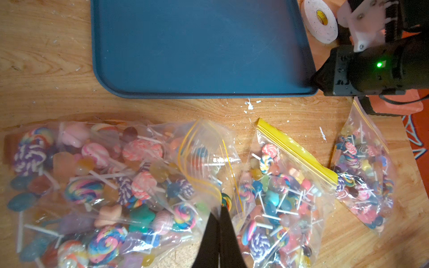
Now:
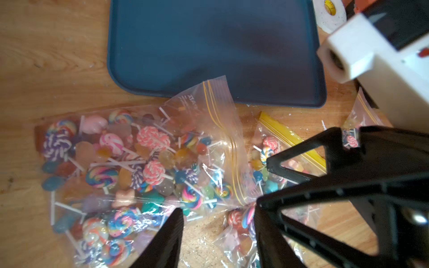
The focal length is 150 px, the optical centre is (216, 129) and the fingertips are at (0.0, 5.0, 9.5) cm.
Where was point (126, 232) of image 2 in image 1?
[109, 256]
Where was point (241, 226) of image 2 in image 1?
[241, 243]
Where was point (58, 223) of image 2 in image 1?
[26, 250]
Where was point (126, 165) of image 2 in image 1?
[112, 177]
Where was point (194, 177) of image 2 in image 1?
[189, 188]
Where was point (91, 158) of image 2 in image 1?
[70, 171]
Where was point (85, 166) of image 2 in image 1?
[63, 180]
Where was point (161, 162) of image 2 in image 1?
[152, 173]
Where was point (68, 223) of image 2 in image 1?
[40, 248]
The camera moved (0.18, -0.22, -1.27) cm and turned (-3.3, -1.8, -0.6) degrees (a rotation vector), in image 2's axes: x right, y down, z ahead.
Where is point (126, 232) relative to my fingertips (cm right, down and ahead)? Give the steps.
Match in image 1: (109, 256)
Lens distortion: small
Corrected for the turn = (109, 256) rotated by (3.3, 1.8, 0.6) degrees = (119, 238)
Shift in x = 119 - 126 = -7 px, too small to triangulate
Depth by eye ≈ 15.6 cm
Right of the camera ≈ -9.5 cm
Down from the camera ≈ 10.0 cm
From the fingertips = (right, down, depth) - fingertips = (-9.5, 10.0, 15.6) - (0.0, 5.0, 9.5) = (-9.5, 5.0, 6.1) cm
Would closing now pinch that exact spot? no
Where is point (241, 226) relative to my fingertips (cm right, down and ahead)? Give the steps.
Match in image 1: (241, 243)
Lens distortion: small
Corrected for the turn = (241, 243) rotated by (3.3, 1.8, 0.6) degrees = (244, 231)
Shift in y = 231 - 226 = 5 px, too small to triangulate
Depth by eye ≈ 20.7 cm
Right of the camera ≈ 3.4 cm
Down from the camera ≈ 12.5 cm
From the fingertips = (right, down, depth) - fingertips = (3.4, 12.5, 20.7) - (0.0, 5.0, 9.5) = (3.4, 7.5, 11.2) cm
Would closing now pinch that exact spot? no
